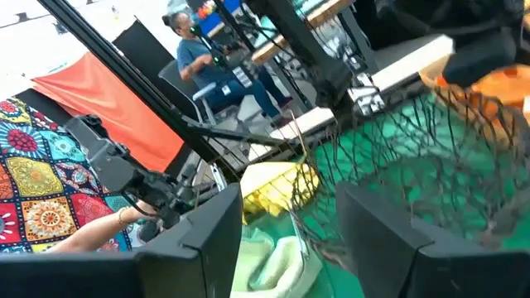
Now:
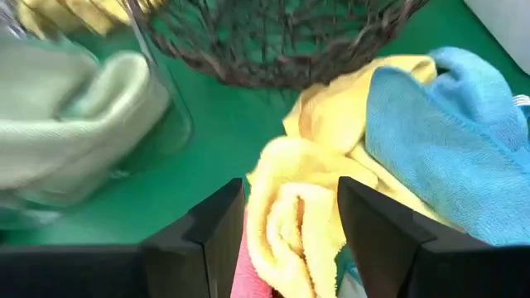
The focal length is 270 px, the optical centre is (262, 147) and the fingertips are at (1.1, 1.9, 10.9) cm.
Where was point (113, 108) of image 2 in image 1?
[280, 281]
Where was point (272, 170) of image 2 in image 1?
out of view
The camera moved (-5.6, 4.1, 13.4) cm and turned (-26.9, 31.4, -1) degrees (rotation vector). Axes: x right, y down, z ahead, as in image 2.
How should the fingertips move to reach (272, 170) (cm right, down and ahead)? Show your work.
In image 1: out of view, so can't triangulate
Depth by eye ≈ 20.2 cm
Right of the camera = (x - centre x) * depth / focal length = (272 - 262) * 20.2 / 270 = 0.7 cm
Down from the camera = (y - centre y) * depth / focal length = (170 - 147) * 20.2 / 270 = 1.7 cm
From the fingertips = (right, down, depth) - fingertips = (0.7, 1.7, 20.2) - (1.1, 1.9, 10.9) = (-0.4, -0.2, 9.3) cm
If I closed now, would that point be between the fingertips? no
